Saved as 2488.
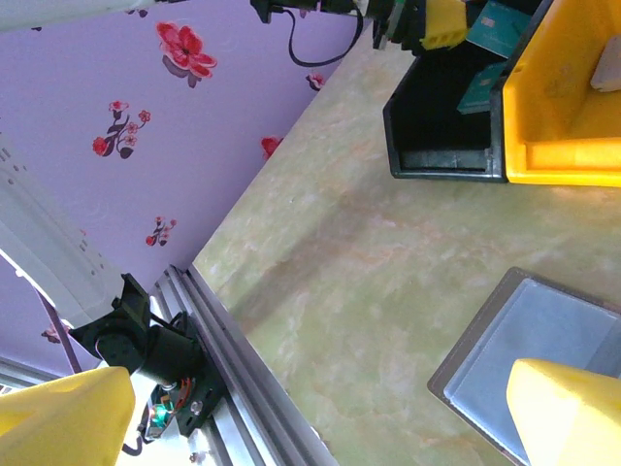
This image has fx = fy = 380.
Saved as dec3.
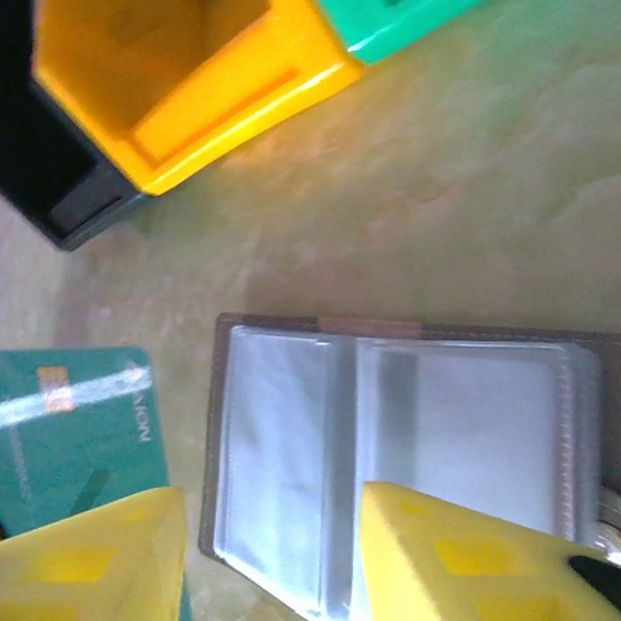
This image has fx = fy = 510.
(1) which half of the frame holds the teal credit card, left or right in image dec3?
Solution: left
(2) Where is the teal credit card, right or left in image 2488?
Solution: right
